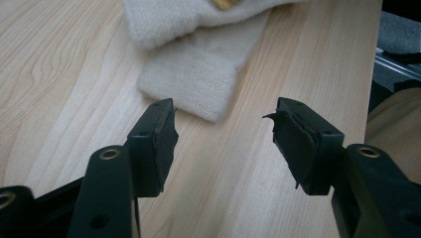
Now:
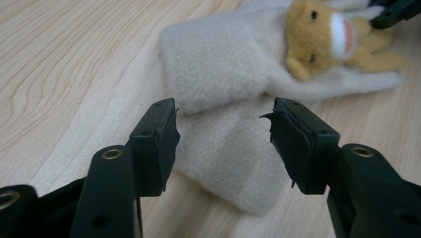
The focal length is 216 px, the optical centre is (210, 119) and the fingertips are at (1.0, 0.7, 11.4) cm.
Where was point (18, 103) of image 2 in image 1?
[36, 75]
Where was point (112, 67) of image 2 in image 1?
[100, 43]
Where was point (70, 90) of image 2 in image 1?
[72, 62]
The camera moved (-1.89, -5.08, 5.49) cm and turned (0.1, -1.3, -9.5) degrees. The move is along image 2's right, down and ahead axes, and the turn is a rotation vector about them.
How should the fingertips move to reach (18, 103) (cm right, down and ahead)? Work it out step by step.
Match in image 1: (36, 75)
Lens distortion: small
Without the rotation = (36, 75) rotated by (-0.1, 1.3, 9.5) degrees = (53, 49)
Disparity in y = 49 - 103 = -54 px
Pixels from centre = 49 - 119 = -70 px
Depth = (focal length * move down - pixels from centre * move ahead) / disparity = (216 * (-5.08) - (-70) * 5.49) / (-54) = (-1097.28 - (-384.3)) / (-54) = -712.98 / (-54) = 13.2 cm
Right of the camera: about -11.9 cm
Down from the camera: about -1.0 cm
From the fingertips = (right, down, depth) - fingertips = (-11.9, -1.0, 13.2) - (1.0, 0.7, 11.4) = (-12.9, -1.7, 1.8) cm
Between the fingers? no
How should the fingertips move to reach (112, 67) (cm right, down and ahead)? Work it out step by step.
Match in image 1: (100, 43)
Lens distortion: small
Without the rotation = (100, 43) rotated by (-0.1, 1.3, 9.5) degrees = (120, 28)
Disparity in y = 28 - 67 = -39 px
Pixels from centre = 28 - 119 = -91 px
Depth = (focal length * move down - pixels from centre * move ahead) / disparity = (216 * (-5.08) - (-91) * 5.49) / (-39) = (-1097.28 - (-499.59)) / (-39) = -597.69 / (-39) = 15.3 cm
Right of the camera = (x - centre x) * depth / focal length = (112 - 210) * 15.3 / 216 = -6.9 cm
Down from the camera = (y - centre y) * depth / focal length = (67 - 119) * 15.3 / 216 = -3.7 cm
From the fingertips = (right, down, depth) - fingertips = (-6.9, -3.7, 15.3) - (1.0, 0.7, 11.4) = (-7.9, -4.4, 3.9) cm
Between the fingers? no
